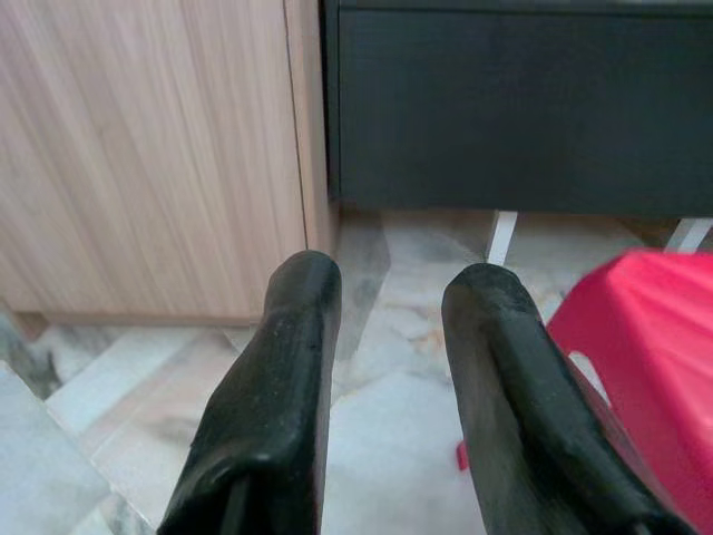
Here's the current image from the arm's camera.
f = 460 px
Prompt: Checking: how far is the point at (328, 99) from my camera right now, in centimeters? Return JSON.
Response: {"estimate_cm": 70.8}

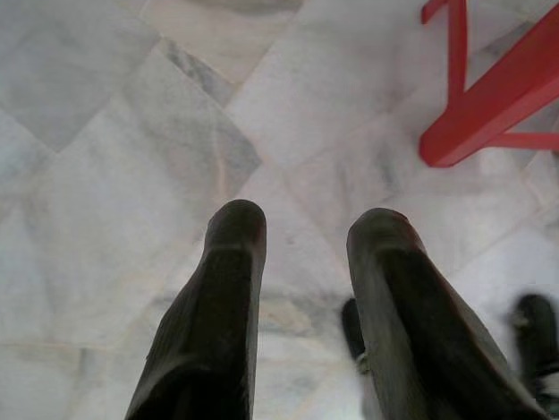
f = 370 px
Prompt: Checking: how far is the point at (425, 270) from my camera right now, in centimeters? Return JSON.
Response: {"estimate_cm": 6.9}

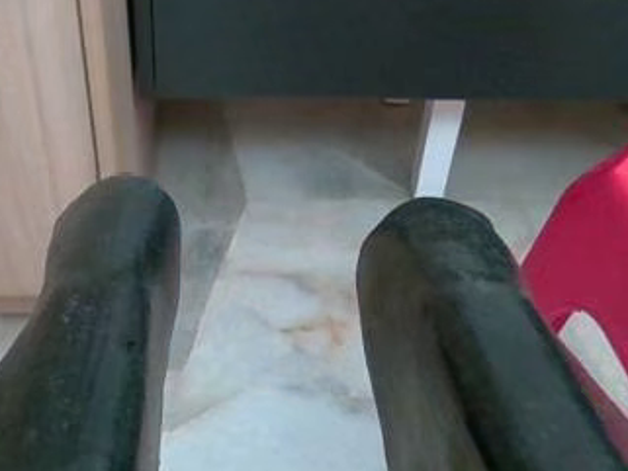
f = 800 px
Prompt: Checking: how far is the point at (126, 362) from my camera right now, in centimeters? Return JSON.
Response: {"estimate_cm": 6.6}

